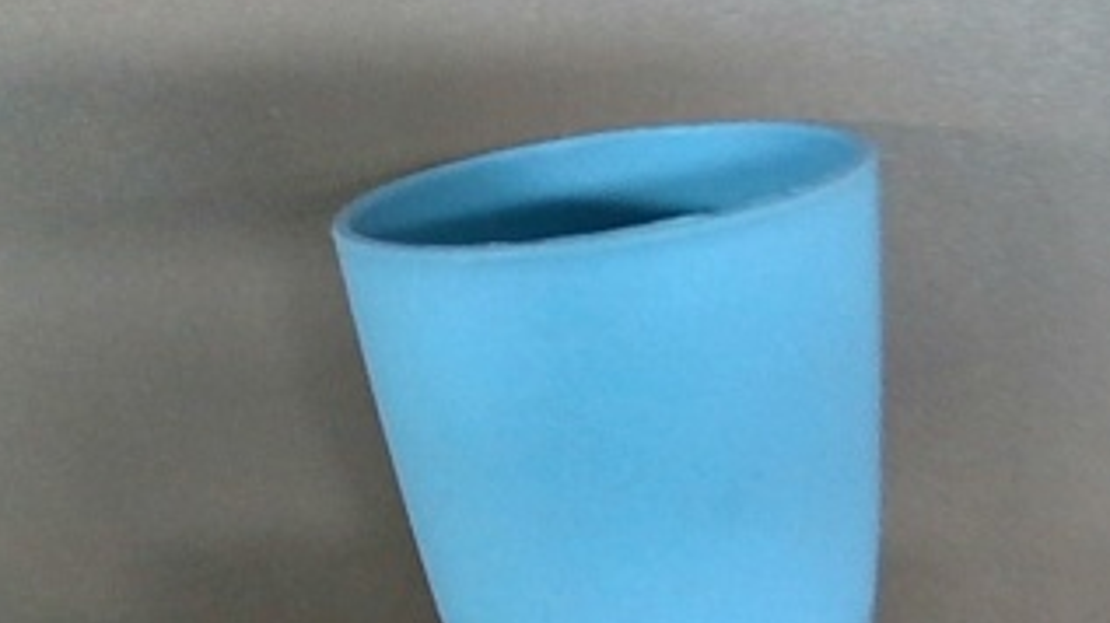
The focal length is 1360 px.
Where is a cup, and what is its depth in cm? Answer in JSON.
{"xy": [621, 327], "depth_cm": 16.2}
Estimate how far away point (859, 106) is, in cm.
21.6
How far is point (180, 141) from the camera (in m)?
0.224
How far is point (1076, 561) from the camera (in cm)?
23.3
